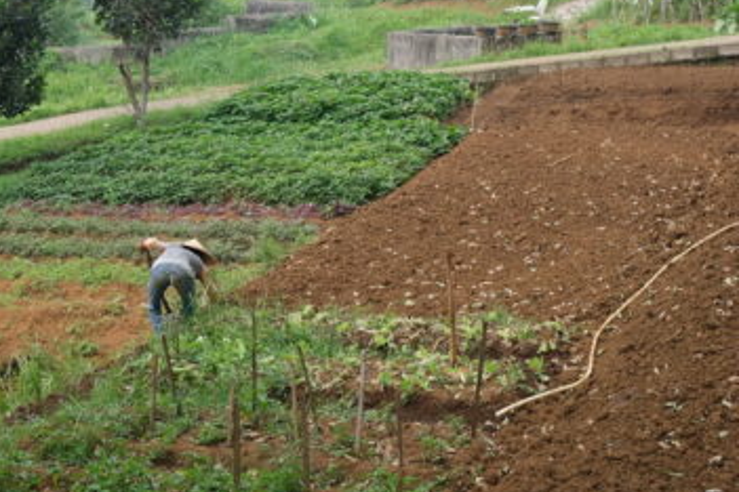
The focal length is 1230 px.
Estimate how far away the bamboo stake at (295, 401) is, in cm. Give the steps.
Endpoints: (293, 371), (297, 440)
True span: about 36.1 cm
Span in pixels = sqrt((297 - 293)^2 + (440 - 371)^2) = 69 px
Depth = focal length * true span / span in pixels = 1230 * 36.1 / 69 = 643.5 cm
